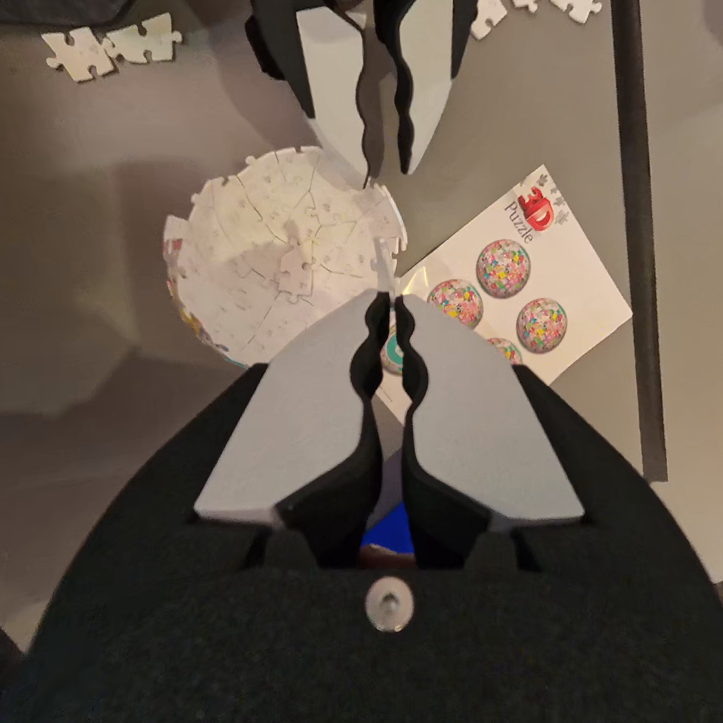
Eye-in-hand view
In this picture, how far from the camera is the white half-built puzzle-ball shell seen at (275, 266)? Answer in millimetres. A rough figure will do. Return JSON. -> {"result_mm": 260}
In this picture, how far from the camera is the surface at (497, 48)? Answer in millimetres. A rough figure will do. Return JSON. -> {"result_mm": 256}
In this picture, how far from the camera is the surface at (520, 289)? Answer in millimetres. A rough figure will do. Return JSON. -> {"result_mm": 304}
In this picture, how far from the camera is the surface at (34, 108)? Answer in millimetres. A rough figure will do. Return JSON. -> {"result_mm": 258}
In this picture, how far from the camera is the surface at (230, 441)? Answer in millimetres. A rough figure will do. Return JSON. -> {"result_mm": 79}
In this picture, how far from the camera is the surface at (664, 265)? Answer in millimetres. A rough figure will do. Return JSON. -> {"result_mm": 303}
